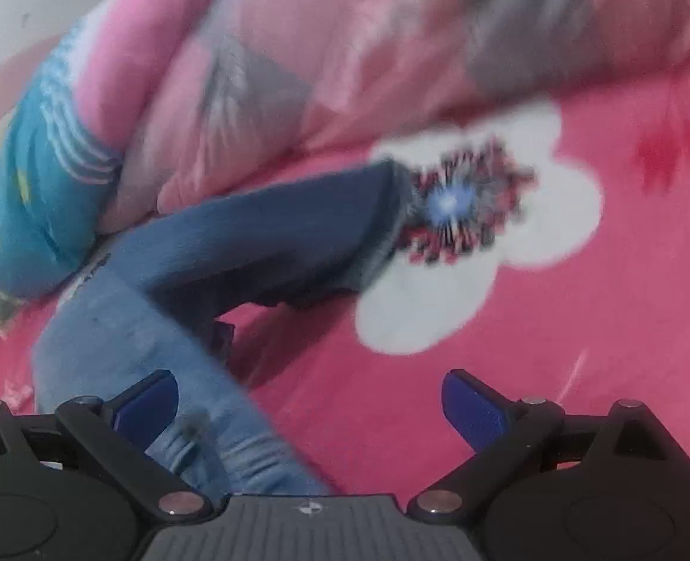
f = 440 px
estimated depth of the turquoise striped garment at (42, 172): 542 mm.
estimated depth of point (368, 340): 267 mm.
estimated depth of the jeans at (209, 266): 221 mm.
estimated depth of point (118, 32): 456 mm.
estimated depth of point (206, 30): 450 mm.
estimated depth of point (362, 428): 221 mm.
